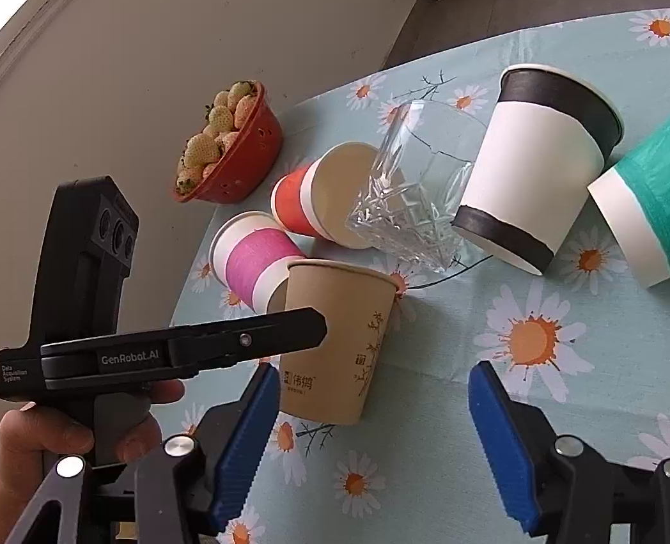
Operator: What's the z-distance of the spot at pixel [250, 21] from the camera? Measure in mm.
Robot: 834 millimeters
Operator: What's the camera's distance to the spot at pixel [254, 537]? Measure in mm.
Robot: 252 millimeters
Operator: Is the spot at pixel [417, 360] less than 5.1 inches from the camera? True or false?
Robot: false
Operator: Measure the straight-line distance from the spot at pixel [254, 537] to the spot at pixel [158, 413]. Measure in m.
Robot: 0.251 meters
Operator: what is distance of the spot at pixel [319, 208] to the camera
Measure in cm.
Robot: 25.2 centimeters
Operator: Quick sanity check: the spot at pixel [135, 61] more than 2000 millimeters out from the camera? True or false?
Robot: false
